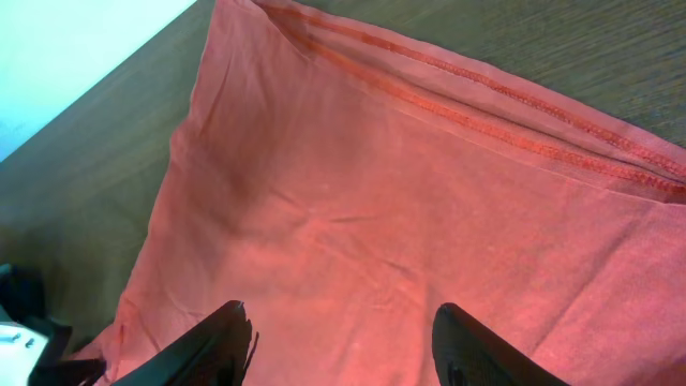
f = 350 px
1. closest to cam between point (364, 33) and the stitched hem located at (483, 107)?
stitched hem located at (483, 107)
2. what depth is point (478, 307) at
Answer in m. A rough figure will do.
0.24
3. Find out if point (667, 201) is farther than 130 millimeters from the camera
Yes.
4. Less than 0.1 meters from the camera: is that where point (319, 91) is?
No.
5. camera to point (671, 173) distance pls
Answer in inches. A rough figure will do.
7
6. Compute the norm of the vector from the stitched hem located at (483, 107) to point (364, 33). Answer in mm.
114
